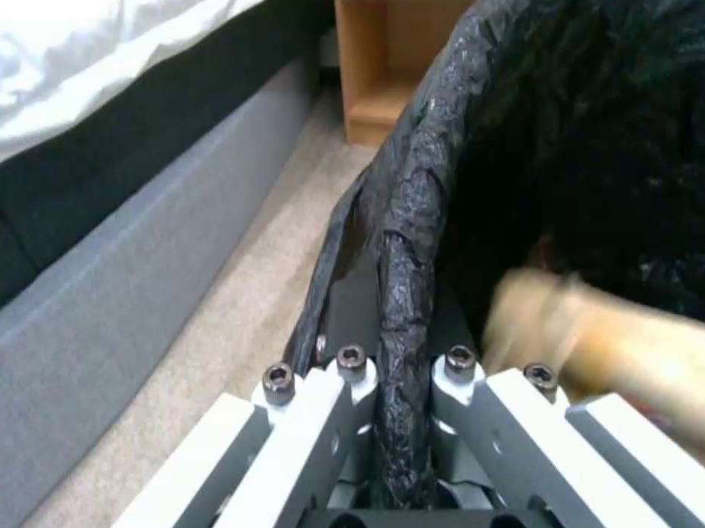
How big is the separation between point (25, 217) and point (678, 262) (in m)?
0.587

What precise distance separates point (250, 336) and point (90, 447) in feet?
0.791

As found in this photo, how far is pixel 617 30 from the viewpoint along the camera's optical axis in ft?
0.482

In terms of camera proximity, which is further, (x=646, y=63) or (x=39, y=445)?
(x=39, y=445)

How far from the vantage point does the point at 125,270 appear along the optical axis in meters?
0.514

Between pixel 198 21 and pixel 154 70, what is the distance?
83 mm

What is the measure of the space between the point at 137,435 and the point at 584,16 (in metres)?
0.595

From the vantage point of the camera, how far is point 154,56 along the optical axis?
0.483m

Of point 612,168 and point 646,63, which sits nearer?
point 646,63

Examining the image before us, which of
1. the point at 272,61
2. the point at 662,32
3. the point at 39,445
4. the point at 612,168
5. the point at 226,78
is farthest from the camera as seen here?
the point at 272,61

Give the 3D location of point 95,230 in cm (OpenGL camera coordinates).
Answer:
(-34.8, 3.4, -49.0)

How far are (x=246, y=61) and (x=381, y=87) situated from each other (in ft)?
1.448

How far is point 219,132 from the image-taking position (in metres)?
0.676

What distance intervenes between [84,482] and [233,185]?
43.2 cm

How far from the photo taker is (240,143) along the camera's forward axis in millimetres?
735

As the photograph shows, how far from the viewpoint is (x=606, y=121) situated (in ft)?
0.570

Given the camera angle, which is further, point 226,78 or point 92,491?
point 226,78

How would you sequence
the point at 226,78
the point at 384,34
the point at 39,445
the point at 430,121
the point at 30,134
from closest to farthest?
the point at 430,121
the point at 30,134
the point at 39,445
the point at 226,78
the point at 384,34

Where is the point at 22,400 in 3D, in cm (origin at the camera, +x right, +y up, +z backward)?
(-38.3, -11.9, -41.9)

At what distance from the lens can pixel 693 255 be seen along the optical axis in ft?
0.630

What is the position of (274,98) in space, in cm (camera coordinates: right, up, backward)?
(-18.4, 29.1, -86.0)

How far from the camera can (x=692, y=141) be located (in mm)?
167

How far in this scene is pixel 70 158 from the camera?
43.9 cm
